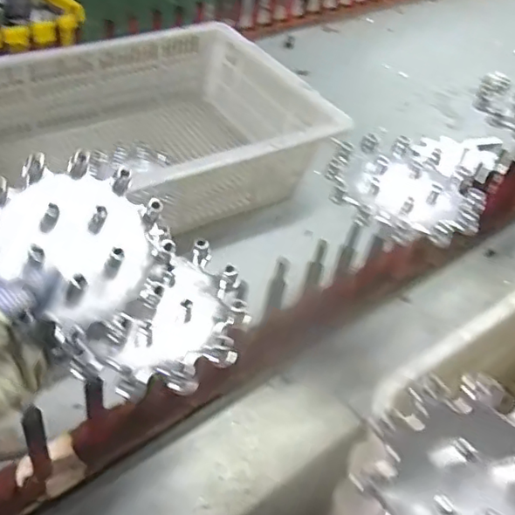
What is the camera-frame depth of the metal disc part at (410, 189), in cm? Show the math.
Opposite edges: (325, 169), (488, 177)
Physical size across the view ≈ 17.0 cm
Size in the image = sqrt((488 - 325)^2 + (177 - 169)^2) = 163 px
Focal length ≈ 560 px
Depth = focal length * physical size / size in the image = 560 * 17.0 / 163 = 58.4 cm
